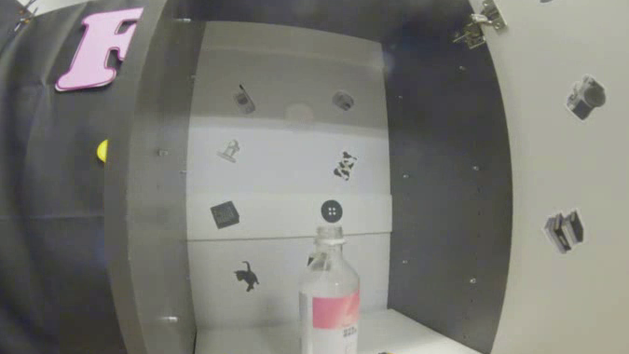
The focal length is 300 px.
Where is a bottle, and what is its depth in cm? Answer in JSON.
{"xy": [332, 279], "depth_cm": 27.4}
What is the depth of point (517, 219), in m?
0.28
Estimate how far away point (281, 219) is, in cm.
49.1
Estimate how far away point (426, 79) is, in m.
0.42
